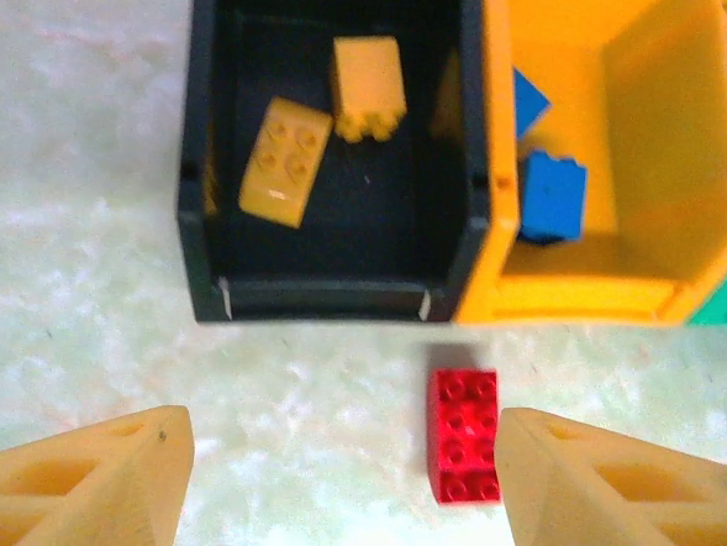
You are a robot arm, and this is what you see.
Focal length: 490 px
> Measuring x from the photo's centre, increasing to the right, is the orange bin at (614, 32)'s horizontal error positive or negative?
Positive
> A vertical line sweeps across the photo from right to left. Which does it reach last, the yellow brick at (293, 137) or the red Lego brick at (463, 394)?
The yellow brick
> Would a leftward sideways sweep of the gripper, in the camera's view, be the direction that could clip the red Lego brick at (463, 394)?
No
